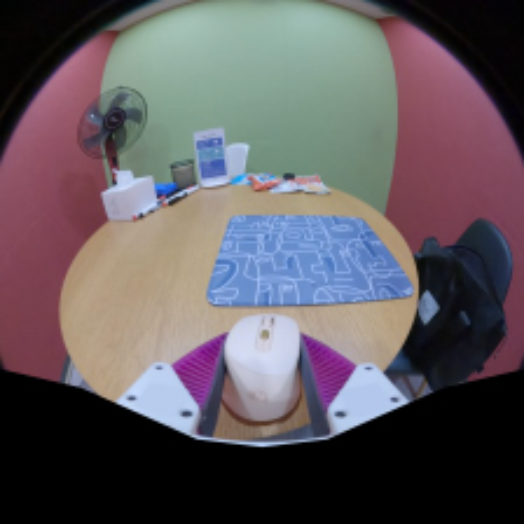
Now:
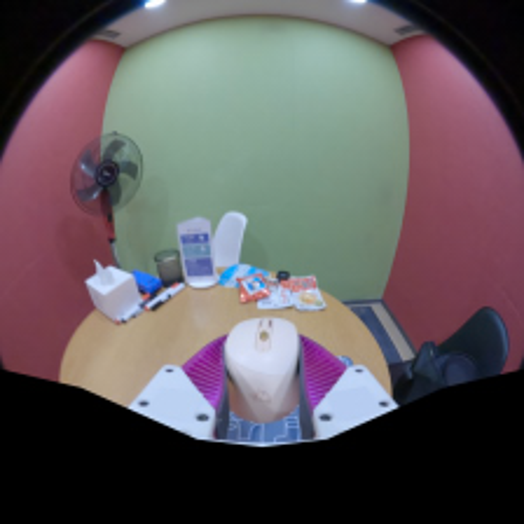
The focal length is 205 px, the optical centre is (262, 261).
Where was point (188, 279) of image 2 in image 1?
[202, 181]
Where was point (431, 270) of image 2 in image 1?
[425, 201]
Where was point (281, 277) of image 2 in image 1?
[288, 177]
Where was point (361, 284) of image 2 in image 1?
hidden
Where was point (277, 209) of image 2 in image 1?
[274, 142]
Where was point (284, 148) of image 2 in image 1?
[278, 90]
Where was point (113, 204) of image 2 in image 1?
[117, 149]
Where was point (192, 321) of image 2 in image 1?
[211, 204]
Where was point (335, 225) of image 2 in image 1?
[330, 158]
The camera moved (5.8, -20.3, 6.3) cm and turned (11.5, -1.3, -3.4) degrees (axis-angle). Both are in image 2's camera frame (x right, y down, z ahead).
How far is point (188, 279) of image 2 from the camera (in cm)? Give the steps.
Match in image 1: (202, 181)
Lens distortion: too large to triangulate
Estimated depth ≈ 61.1 cm
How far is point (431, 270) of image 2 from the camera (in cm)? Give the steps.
Match in image 1: (425, 201)
Lens distortion: too large to triangulate
Estimated depth ≈ 103.8 cm
